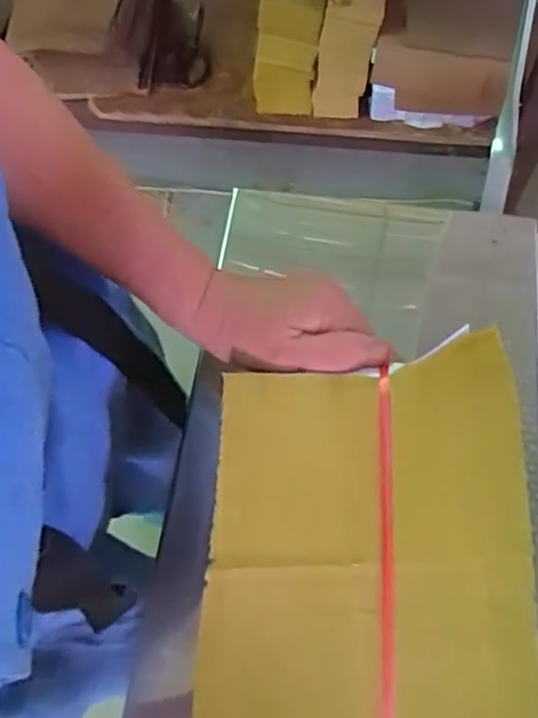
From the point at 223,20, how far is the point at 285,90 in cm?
23.4

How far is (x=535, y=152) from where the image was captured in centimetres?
98.6

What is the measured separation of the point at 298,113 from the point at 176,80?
8.88 inches

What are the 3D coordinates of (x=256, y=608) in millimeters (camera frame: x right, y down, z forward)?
(-4, 114, 342)

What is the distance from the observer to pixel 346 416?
1.165ft

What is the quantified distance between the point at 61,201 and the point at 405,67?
65.5 cm

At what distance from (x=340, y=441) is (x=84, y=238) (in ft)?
0.60

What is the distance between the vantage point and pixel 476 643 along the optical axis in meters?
0.33

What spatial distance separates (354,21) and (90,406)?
0.65m

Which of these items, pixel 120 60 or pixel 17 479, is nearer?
pixel 17 479

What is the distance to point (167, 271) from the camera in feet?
1.24

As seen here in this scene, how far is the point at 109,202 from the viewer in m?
0.37

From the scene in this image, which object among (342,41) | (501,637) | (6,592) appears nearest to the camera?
(6,592)

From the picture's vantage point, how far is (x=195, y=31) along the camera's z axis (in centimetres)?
107.7

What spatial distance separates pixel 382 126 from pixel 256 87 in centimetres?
20.9

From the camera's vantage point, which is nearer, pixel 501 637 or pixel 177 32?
pixel 501 637

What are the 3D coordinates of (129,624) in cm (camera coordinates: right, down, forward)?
(-11.7, 22.2, 64.1)

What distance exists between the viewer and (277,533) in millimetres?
349

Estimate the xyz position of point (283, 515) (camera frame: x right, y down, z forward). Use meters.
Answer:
(0.009, 0.075, 0.351)

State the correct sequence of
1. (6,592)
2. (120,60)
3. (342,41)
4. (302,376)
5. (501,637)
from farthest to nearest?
(120,60)
(342,41)
(302,376)
(501,637)
(6,592)

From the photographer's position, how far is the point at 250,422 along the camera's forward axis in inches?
14.14

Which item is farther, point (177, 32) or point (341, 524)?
point (177, 32)

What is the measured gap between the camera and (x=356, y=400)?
35.7cm
